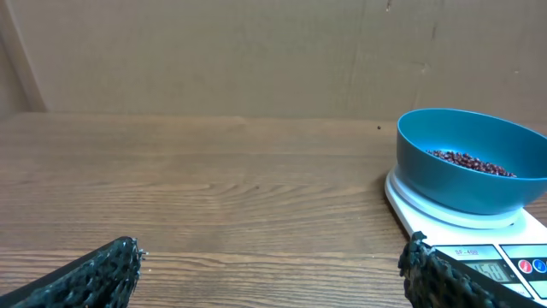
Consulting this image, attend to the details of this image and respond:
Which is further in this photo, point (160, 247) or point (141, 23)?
point (141, 23)

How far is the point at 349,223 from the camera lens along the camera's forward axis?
1.122 ft

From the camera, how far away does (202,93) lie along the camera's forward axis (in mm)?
603

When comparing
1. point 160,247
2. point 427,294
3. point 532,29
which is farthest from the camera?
point 532,29

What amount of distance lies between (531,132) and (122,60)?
688 mm

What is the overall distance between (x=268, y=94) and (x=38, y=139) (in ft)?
1.480

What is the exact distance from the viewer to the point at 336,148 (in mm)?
504

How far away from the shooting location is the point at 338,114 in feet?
2.047

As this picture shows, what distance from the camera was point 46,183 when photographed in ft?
1.315

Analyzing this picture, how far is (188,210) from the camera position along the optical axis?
35.7 cm

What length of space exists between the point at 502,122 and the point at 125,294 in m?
0.449

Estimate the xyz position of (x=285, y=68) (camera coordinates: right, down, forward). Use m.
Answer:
(0.021, -0.178, 0.575)

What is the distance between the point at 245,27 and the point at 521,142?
0.472 meters

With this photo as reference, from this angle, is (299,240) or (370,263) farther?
(299,240)

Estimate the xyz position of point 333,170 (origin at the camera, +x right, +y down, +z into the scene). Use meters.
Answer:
(0.094, 0.025, 0.443)

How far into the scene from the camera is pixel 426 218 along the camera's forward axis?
316 mm

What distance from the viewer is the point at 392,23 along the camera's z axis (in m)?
0.530

